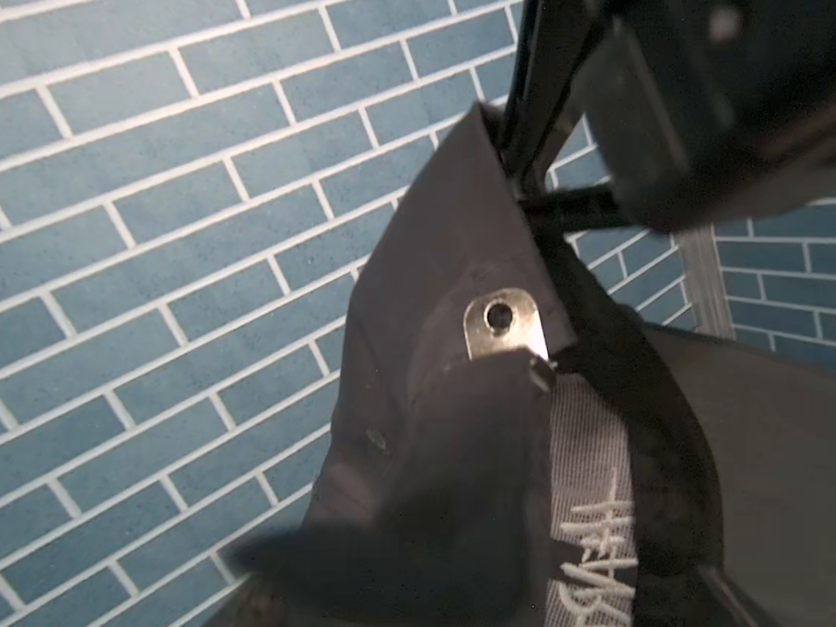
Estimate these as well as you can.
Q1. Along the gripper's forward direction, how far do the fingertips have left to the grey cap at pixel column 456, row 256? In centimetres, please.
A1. 4.3cm

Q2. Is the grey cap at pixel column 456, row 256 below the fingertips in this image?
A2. no

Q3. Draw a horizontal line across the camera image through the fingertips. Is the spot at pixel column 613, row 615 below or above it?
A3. below

